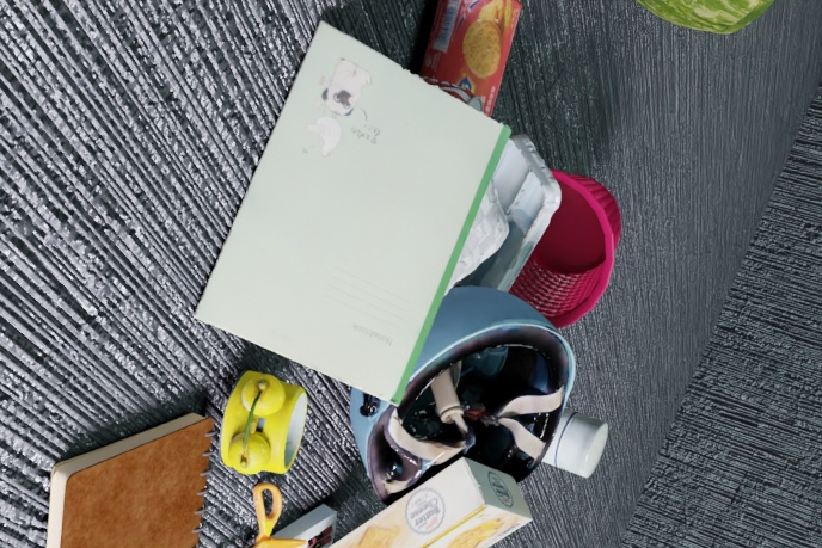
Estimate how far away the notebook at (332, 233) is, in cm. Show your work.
Opposite edges: (417, 75), (293, 361)
Real size ≈ 24.9 cm
Size in the image = sqrt((417 - 293)^2 + (361 - 75)^2) = 312 px
Focal length ≈ 1100 px
Depth = focal length * real size / size in the image = 1100 * 24.9 / 312 = 87.8 cm
